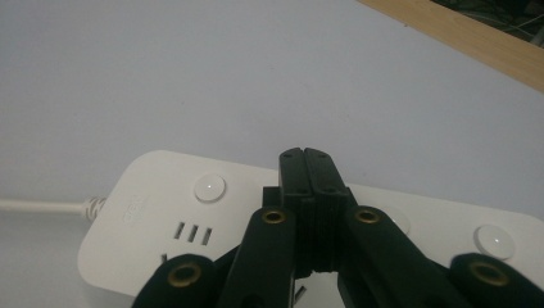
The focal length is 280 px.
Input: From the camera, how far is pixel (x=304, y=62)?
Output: 23.0 cm
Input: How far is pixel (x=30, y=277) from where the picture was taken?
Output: 14.0 cm
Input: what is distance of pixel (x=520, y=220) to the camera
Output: 12.2 cm
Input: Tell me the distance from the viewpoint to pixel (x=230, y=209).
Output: 12.5 cm
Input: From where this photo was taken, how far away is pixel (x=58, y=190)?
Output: 16.8 cm
